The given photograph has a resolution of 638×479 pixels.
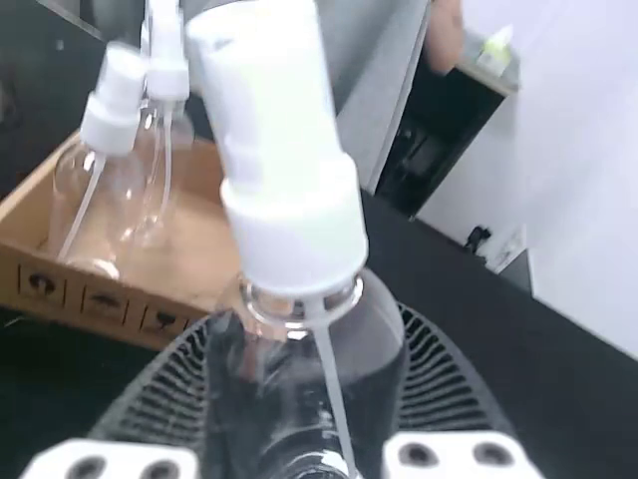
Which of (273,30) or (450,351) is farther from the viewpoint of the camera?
(450,351)

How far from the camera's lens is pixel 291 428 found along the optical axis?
8.8 cm

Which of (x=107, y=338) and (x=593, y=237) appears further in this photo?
(x=593, y=237)

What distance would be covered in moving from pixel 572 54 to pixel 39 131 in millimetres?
984

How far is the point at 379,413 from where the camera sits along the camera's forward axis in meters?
0.090

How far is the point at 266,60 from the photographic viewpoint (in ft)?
0.208

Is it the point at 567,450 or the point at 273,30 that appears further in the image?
the point at 567,450

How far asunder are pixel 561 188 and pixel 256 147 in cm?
95.4

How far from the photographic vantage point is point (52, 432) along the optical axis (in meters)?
0.210

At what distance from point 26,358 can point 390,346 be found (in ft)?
0.701

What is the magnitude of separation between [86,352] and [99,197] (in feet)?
0.275

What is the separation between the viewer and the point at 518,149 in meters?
1.067

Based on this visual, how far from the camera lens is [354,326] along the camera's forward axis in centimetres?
8.8

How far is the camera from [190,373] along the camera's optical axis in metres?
0.095

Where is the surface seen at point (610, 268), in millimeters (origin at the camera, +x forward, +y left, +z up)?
(666, -437, -51)

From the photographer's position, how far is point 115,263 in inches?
11.20

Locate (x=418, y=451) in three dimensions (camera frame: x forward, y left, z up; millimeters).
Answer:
(77, -18, -37)
